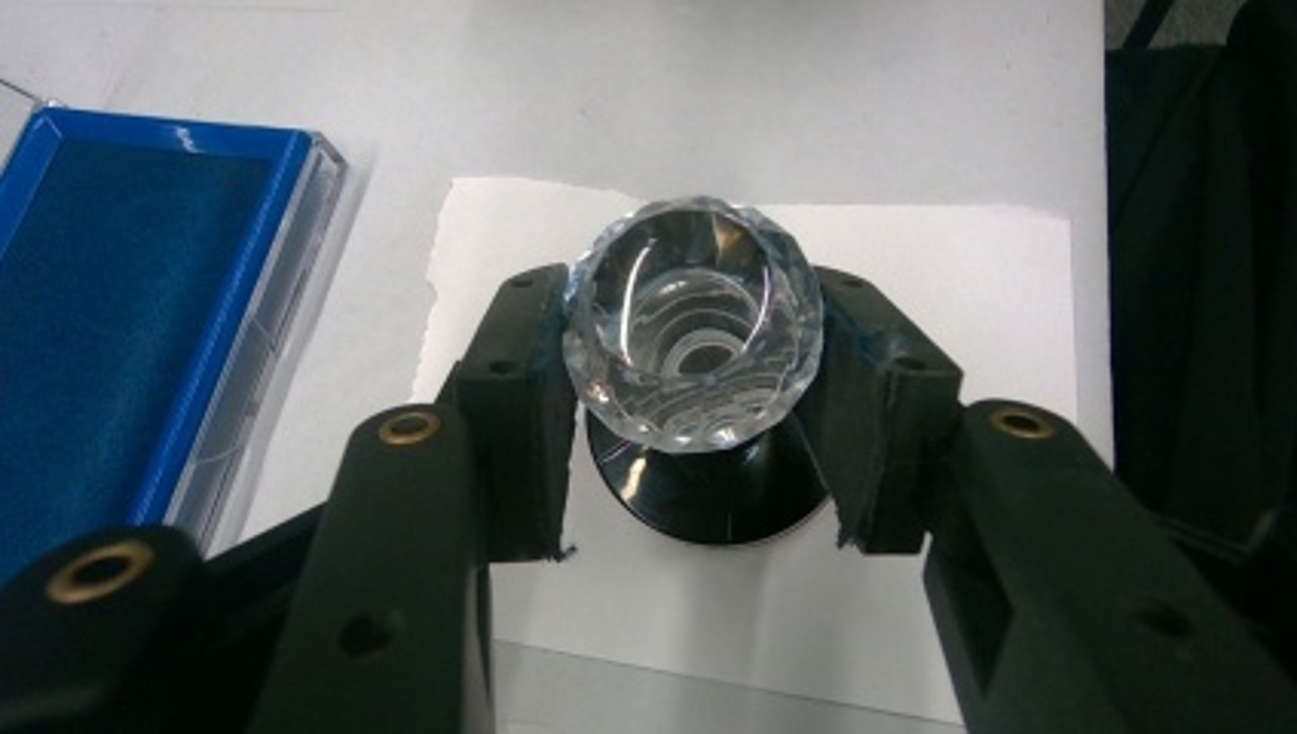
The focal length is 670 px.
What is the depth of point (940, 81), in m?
0.161
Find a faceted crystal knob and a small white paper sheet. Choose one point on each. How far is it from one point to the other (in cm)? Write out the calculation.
Faceted crystal knob: pixel (695, 307), depth ≈ 9.8 cm
Small white paper sheet: pixel (793, 619), depth ≈ 13.0 cm
Difference in the image plane ≈ 6.2 cm
Depth difference = 13.0 - 9.8 = 3.2 cm
Distance = √(difference in the image plane² + depth difference²) = √(6.2² + 3.2²) = 7.0 cm
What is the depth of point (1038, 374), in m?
0.137
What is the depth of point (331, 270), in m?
0.171
